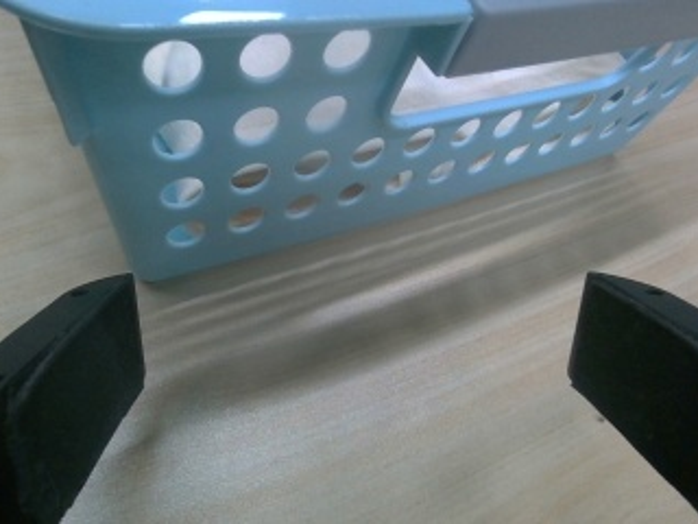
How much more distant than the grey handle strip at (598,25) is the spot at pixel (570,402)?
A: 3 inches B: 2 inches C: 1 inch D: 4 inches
B
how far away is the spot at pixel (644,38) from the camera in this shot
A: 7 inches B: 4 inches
B
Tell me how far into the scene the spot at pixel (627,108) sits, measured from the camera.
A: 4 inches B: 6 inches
B
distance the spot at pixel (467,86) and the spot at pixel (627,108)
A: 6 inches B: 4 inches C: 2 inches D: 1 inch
C
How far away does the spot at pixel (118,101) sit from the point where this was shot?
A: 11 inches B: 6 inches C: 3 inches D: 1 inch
C
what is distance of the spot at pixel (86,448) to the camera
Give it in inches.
3 inches.
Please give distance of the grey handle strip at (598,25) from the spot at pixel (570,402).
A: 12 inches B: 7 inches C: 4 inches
C
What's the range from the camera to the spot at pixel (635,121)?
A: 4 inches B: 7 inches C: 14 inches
B
